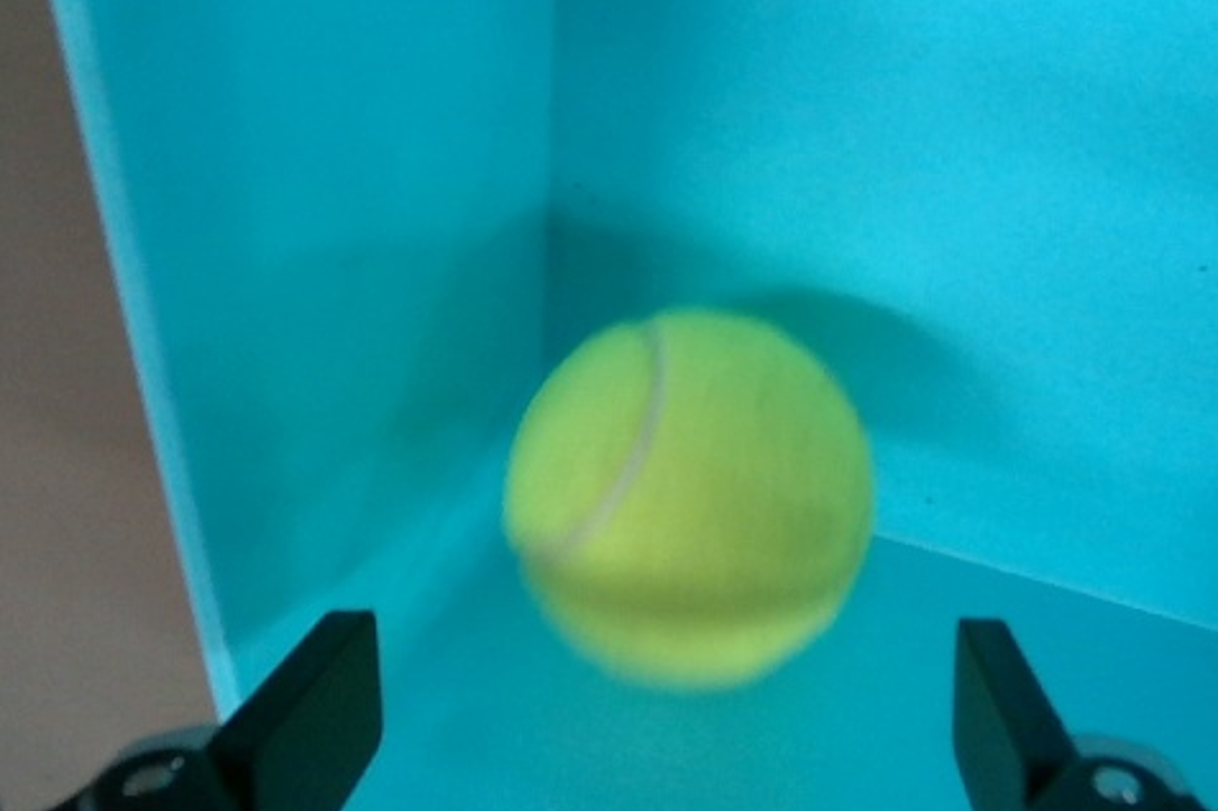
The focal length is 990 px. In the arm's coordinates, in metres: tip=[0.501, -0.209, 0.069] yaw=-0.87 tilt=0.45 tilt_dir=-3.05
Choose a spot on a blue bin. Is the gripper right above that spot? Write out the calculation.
Blue bin: pixel (1045, 34)
Spot straight below the gripper: (681, 626)
Error right in the picture ≈ 0.049 m
Error up in the picture ≈ 0.087 m
Picture right, in the arm's axes = (cos(yaw), sin(yaw)) = (cos(-0.87), sin(-0.87)) = (0.645, -0.764)
Picture up, in the arm's axes = (-sin(yaw), cos(yaw)) = (0.764, 0.645)
Move = error right × picture right + error up × picture up = 0.049 × (0.645, -0.764) + 0.087 × (0.764, 0.645) = (0.098, 0.019) m
Target = tip + move = (0.501, -0.209) + (0.098, 0.019) = (0.599, -0.190) m
Distance to move = √(0.098² + 0.019²) = 0.100 m
Lined up (within 0.02 m)? 0.100 ≥ 0.02, so no
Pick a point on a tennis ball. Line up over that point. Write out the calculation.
Tennis ball: pixel (692, 456)
Spot straight below the gripper: (681, 626)
Error right in the picture ≈ -0.001 m
Error up in the picture ≈ 0.025 m
Picture right, in the arm's axes = (cos(yaw), sin(yaw)) = (cos(-0.87), sin(-0.87)) = (0.645, -0.764)
Picture up, in the arm's axes = (-sin(yaw), cos(yaw)) = (0.764, 0.645)
Move = error right × picture right + error up × picture up = -0.001 × (0.645, -0.764) + 0.025 × (0.764, 0.645) = (0.018, 0.017) m
Target = tip + move = (0.501, -0.209) + (0.018, 0.017) = (0.519, -0.192) m
Distance to move = √(0.018² + 0.017²) = 0.025 m
Lined up already (within 0.02 m)? 0.025 ≥ 0.02, so no
